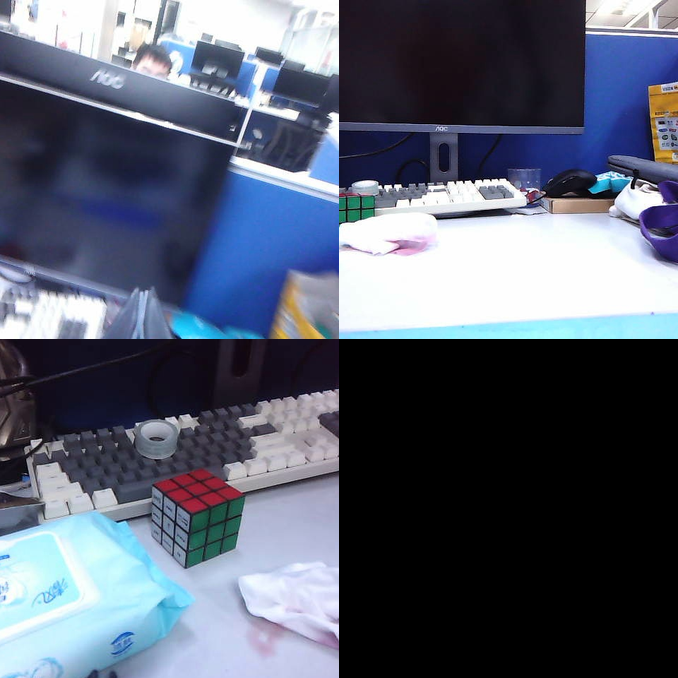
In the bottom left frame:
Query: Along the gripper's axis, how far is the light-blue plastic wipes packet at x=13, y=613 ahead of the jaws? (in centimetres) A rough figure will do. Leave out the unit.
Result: 9
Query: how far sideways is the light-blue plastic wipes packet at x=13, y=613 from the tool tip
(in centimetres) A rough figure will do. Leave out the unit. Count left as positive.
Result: 6
